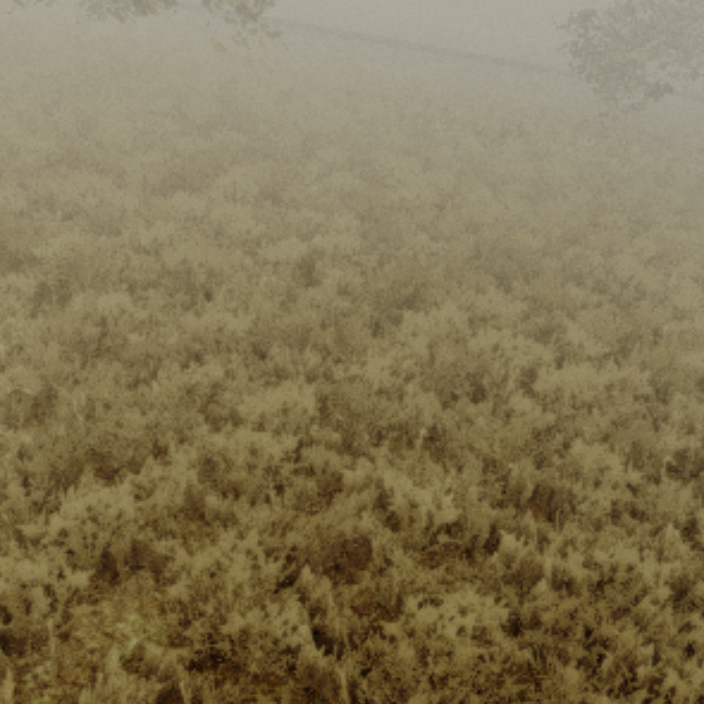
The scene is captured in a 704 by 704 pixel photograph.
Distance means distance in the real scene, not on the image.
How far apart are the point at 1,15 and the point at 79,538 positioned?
23.8 m

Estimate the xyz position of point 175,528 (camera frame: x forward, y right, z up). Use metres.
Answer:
(5.18, -1.17, -1.20)

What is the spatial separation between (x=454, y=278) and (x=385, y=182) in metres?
5.15

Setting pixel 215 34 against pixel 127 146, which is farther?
pixel 215 34

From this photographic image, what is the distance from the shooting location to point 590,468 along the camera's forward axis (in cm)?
639

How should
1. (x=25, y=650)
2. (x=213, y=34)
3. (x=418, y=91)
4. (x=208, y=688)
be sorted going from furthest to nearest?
(x=213, y=34) → (x=418, y=91) → (x=25, y=650) → (x=208, y=688)

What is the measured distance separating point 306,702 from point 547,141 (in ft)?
59.9

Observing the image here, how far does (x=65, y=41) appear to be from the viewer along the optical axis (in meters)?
20.8

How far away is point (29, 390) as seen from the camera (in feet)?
18.7

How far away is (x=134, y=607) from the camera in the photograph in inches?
191

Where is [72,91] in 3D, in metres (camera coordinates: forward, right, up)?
(16.14, -5.48, 5.12)

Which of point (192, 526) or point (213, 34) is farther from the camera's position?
point (213, 34)

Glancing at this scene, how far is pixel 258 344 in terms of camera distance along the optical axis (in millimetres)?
7843

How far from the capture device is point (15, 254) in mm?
8771

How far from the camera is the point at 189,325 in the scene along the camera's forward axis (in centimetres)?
730

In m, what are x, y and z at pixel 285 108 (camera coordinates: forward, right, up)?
(19.33, -1.55, 5.90)

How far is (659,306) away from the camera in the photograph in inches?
410

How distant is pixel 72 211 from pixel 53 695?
7.70 m

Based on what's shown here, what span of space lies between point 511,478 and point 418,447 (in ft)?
2.79

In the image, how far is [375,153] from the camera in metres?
15.0

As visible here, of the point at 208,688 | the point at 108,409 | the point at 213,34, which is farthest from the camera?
the point at 213,34

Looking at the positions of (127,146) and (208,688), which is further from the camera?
(127,146)
